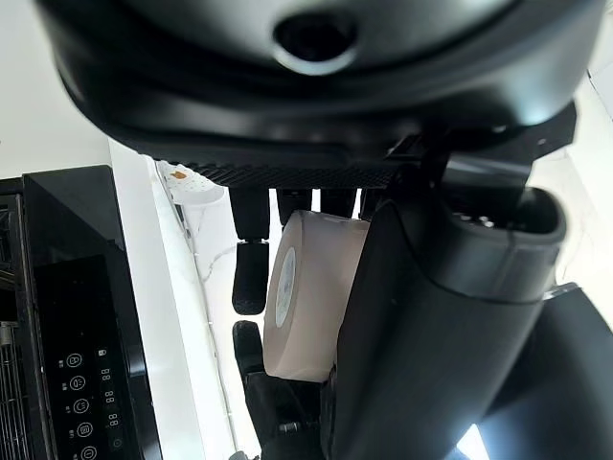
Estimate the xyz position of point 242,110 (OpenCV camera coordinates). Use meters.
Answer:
(-0.013, -0.023, 0.050)

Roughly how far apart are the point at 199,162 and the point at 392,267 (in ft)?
0.157

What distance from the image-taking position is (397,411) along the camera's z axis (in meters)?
0.073

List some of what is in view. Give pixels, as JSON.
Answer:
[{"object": "cup", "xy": [311, 288]}]

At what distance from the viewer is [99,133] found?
1.292 feet

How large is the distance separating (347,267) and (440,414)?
46mm

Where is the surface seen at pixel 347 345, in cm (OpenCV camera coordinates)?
(0.7, 2.8, 7.9)

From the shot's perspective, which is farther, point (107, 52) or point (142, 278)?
point (142, 278)

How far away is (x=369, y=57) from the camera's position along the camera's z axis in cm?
4.4

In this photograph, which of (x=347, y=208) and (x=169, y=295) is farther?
(x=169, y=295)

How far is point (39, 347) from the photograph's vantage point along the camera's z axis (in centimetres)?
31.3

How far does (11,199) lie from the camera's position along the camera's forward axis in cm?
34.3

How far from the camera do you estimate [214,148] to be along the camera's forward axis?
5.7 centimetres

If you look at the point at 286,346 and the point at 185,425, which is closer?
the point at 286,346

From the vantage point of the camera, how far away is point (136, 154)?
37.2 cm

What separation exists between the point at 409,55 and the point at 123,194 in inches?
15.86

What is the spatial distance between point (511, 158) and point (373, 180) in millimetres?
43

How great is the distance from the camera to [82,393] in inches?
12.30
